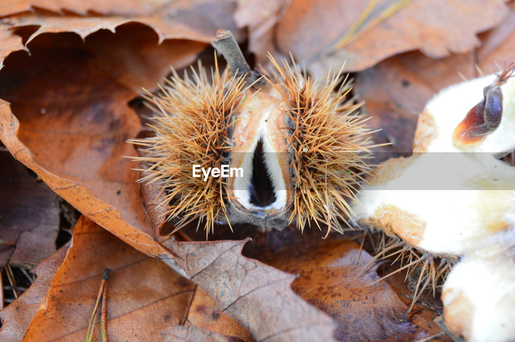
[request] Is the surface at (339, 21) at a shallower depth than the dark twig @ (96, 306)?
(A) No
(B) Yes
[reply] (A)
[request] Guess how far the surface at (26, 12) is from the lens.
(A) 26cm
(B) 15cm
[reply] (B)
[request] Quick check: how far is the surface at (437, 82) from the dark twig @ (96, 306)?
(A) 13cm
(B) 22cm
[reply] (A)
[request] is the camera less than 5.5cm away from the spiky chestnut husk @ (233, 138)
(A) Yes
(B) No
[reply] (B)
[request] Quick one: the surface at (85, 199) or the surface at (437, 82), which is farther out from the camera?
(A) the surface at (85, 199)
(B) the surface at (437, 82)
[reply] (B)
